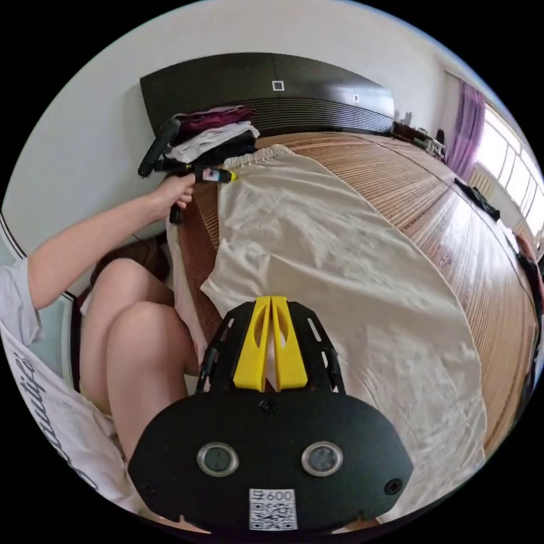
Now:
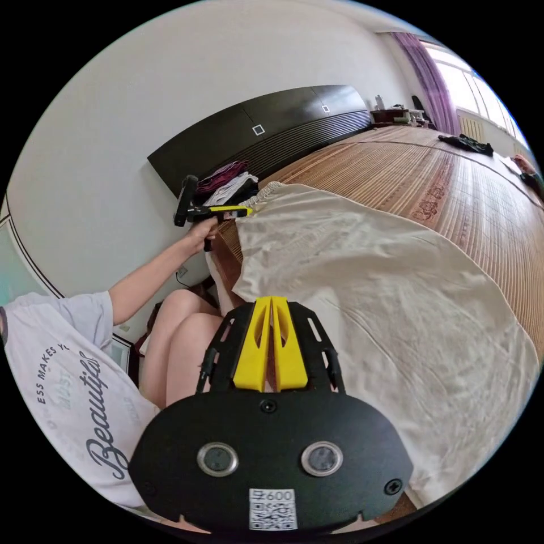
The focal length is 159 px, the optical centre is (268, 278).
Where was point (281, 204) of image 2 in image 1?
[286, 176]
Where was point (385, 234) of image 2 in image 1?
[408, 273]
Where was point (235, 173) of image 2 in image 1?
[235, 119]
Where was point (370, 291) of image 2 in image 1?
[385, 346]
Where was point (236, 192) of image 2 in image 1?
[227, 141]
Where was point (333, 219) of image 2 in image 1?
[352, 225]
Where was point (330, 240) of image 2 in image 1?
[347, 255]
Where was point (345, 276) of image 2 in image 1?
[362, 317]
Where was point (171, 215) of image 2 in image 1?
[140, 150]
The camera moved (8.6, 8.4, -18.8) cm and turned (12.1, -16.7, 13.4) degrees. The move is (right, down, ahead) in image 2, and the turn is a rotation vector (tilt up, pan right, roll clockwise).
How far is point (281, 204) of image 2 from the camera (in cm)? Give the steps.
Same point in image 1: (286, 176)
Lens distortion: too large to triangulate
Estimated depth ≈ 79.3 cm
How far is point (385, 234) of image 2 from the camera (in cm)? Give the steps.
Same point in image 1: (408, 273)
Lens distortion: too large to triangulate
Estimated depth ≈ 40.0 cm
